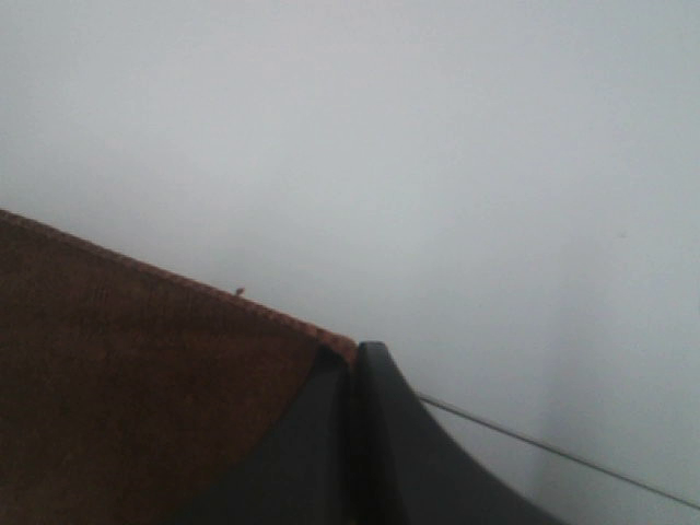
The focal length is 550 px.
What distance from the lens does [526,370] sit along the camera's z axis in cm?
23.5

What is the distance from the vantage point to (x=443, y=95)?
0.33 metres

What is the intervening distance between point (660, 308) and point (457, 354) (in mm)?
108

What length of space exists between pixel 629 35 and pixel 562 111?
0.347 feet

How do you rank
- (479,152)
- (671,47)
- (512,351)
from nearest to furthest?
(512,351), (479,152), (671,47)

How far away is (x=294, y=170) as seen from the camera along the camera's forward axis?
0.908ft

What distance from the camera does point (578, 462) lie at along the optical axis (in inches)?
8.53

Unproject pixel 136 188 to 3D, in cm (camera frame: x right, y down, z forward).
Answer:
(-10.0, -2.6, 25.6)

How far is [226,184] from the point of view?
10.44 inches

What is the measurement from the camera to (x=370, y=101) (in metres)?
0.31

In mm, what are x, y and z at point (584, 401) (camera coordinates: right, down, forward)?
(98, 66, 231)

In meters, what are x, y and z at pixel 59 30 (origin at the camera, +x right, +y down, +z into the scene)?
(-0.161, -0.119, 0.307)

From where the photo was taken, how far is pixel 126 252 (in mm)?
237

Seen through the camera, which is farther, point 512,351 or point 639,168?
point 639,168

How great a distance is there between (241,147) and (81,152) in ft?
0.24

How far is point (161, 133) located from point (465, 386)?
0.620 ft

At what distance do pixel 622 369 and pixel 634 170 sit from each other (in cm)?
12.8

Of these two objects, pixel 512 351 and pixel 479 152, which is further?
pixel 479 152

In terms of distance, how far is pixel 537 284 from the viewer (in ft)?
0.86

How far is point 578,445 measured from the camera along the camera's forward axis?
0.22m

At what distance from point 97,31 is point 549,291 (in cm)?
28.0

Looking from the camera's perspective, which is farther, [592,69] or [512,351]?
[592,69]

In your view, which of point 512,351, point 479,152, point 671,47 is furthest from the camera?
point 671,47
